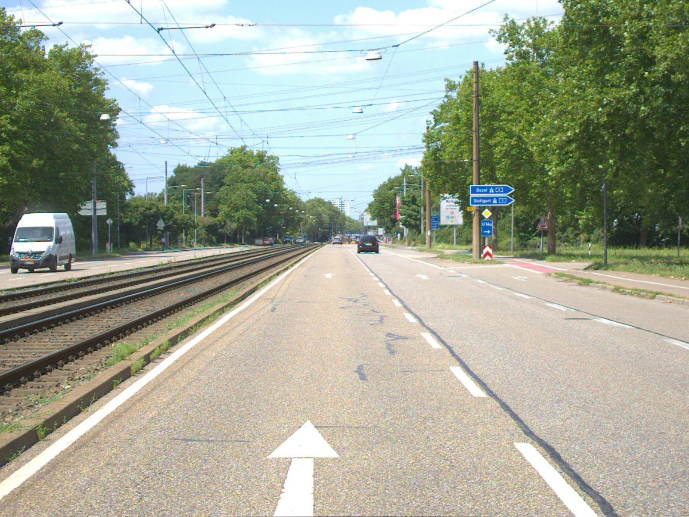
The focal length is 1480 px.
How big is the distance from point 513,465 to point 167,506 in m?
2.63

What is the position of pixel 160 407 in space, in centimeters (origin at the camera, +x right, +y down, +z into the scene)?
(-162, 131, 1303)

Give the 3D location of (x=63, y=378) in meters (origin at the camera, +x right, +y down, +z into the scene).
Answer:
(-3.03, 1.27, 15.89)

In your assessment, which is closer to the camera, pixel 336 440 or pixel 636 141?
pixel 336 440

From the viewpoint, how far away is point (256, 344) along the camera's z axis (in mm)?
20059

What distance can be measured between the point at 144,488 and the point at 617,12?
45.6 m

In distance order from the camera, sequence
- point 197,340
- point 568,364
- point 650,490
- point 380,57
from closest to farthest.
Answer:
1. point 650,490
2. point 568,364
3. point 197,340
4. point 380,57

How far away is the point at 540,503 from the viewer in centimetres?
853

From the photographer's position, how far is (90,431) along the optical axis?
1141 centimetres

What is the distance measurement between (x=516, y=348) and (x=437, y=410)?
24.4 feet

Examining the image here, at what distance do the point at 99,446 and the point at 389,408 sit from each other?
127 inches

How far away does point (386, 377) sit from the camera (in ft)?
52.2

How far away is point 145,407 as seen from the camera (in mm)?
12935

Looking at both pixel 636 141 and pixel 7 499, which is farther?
pixel 636 141

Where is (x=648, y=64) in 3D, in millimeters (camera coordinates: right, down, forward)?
(10792, -6844, 52320)

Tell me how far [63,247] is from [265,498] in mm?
60182

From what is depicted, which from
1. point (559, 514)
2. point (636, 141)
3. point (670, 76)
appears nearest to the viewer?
point (559, 514)

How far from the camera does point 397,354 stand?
62.0ft

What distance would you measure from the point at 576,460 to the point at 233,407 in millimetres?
3832

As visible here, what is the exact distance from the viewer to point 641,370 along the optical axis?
17026 millimetres

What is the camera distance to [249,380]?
1543cm

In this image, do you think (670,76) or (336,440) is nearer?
(336,440)

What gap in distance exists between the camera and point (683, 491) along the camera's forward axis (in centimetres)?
904
